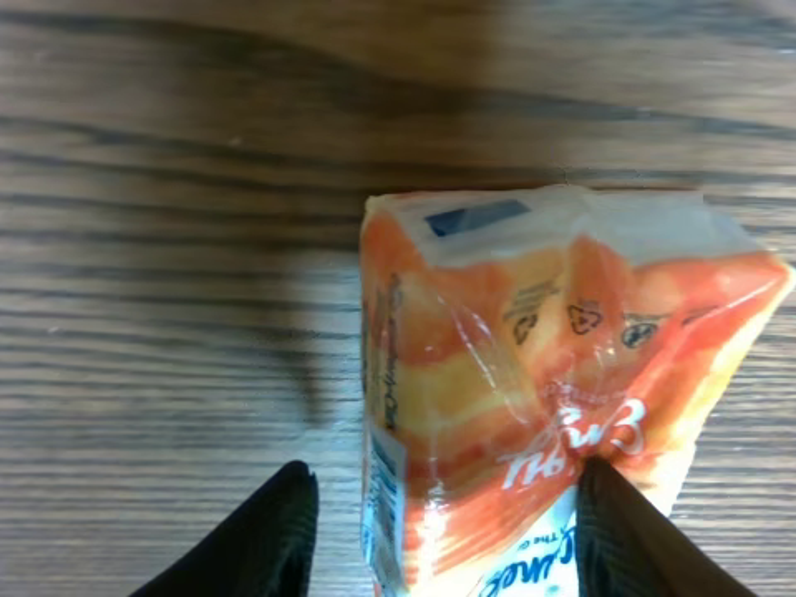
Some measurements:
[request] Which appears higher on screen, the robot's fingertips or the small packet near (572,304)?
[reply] the small packet near (572,304)
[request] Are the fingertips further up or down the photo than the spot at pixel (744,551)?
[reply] up
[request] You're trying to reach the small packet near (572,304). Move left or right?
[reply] right
